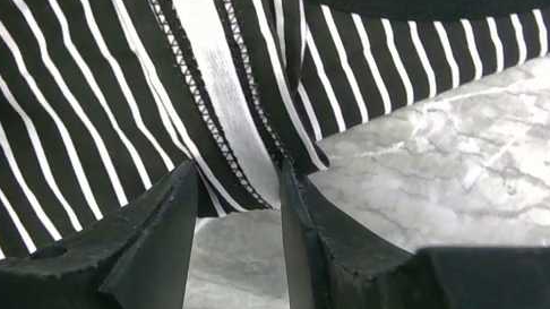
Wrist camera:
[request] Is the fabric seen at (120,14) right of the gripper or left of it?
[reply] Left.
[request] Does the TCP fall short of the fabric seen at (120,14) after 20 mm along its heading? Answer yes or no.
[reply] Yes.
